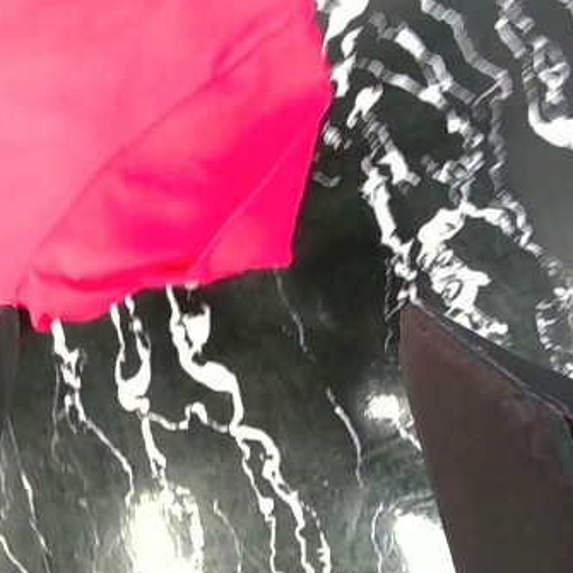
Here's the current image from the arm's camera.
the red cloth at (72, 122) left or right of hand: left
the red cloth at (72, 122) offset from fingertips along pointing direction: 20.4 cm
